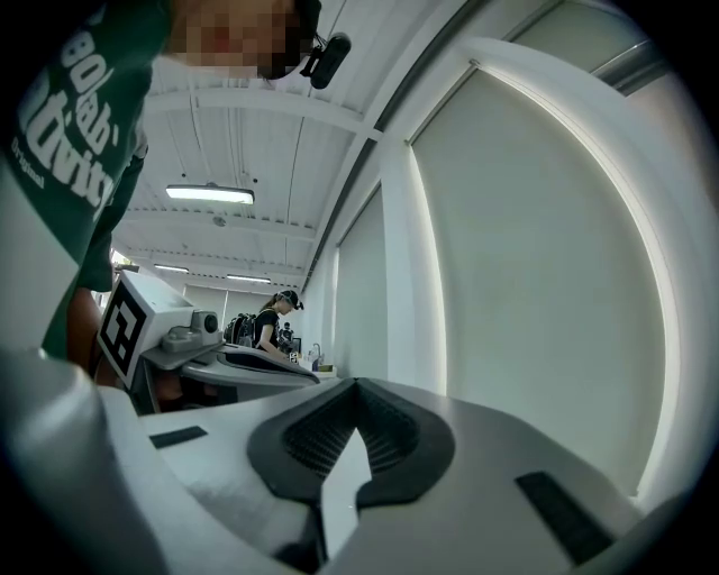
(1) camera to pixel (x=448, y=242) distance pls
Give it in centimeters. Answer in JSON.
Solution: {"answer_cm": 68.3}
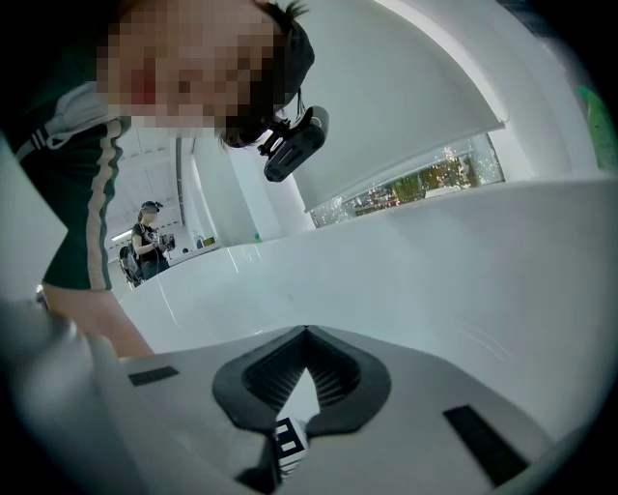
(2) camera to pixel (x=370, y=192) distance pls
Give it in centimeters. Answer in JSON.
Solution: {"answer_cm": 47.1}
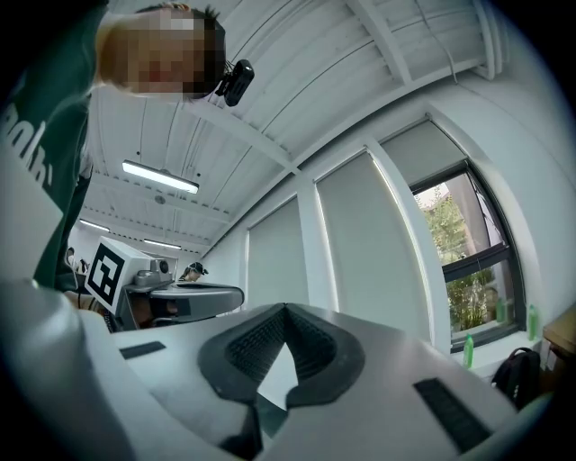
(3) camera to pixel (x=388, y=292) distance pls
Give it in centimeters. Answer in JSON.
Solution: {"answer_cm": 83.8}
